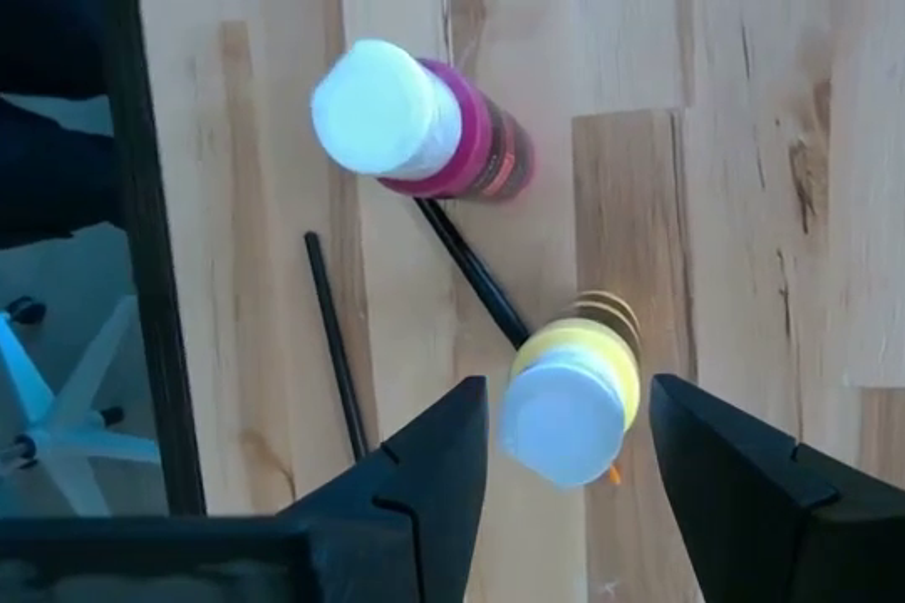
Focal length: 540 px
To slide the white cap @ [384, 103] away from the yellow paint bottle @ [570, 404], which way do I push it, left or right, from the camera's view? left
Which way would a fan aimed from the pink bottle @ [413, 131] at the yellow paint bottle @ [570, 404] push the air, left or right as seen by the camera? right
